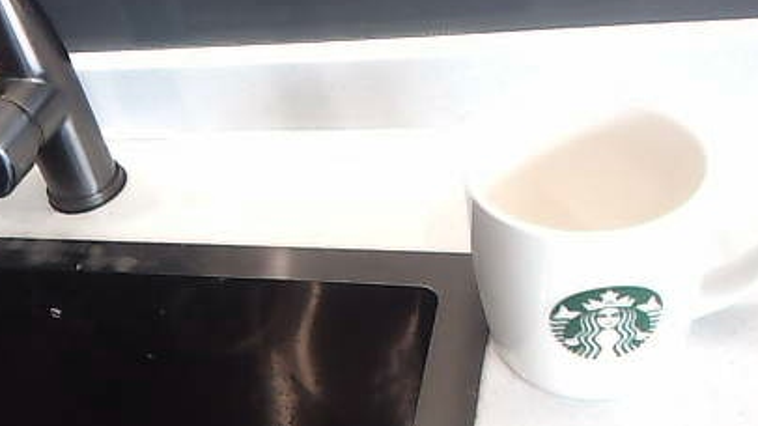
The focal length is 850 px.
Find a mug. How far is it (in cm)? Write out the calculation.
Pixel: (602, 213)
Opposite edges: (491, 331), (708, 140)
Size in the image = sqrt((708 - 491)**2 + (331 - 140)**2) = 289 px
Physical size ~ 10.8 cm
Distance = focal length * physical size / size in the image = 850 * 10.8 / 289 = 31.8 cm
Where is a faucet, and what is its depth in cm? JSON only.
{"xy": [36, 120], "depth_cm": 44.8}
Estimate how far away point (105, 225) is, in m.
0.49
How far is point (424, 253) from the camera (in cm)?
41.3
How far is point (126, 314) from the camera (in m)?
0.47
